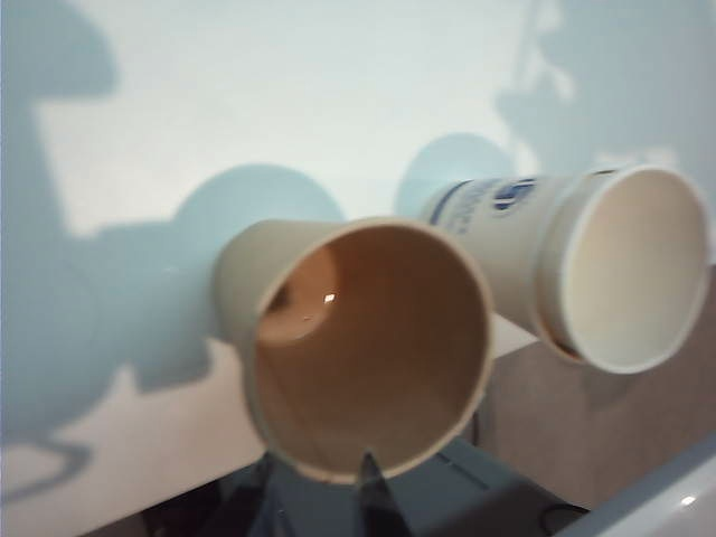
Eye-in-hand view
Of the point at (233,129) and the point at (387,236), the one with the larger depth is the point at (233,129).
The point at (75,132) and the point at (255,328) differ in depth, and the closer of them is the point at (255,328).
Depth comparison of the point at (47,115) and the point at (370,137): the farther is the point at (370,137).
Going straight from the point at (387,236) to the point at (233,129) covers 3 inches.
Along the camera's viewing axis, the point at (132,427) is 8 inches out.
